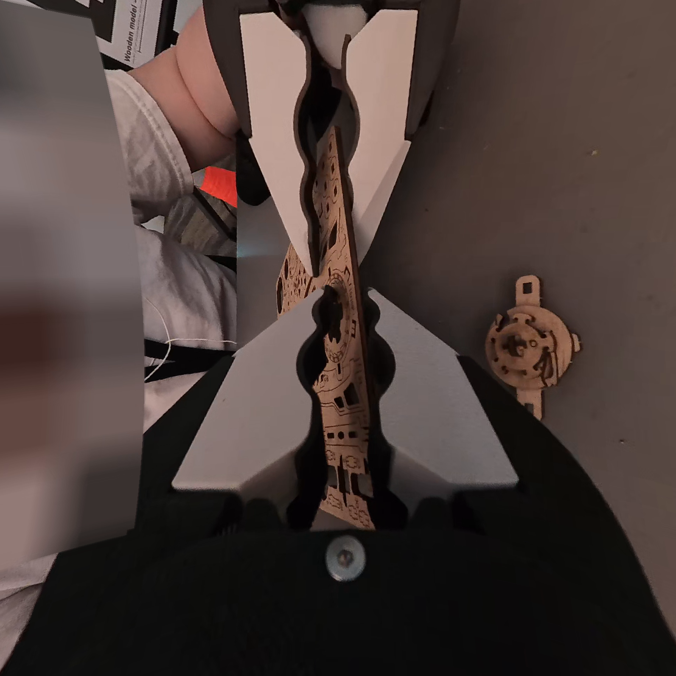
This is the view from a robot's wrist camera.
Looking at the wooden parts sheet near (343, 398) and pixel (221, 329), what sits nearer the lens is the wooden parts sheet near (343, 398).
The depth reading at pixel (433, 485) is 6.6 centimetres.
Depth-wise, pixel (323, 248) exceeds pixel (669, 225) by 5.8 centimetres.
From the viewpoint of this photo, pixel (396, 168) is 13.7 centimetres away.
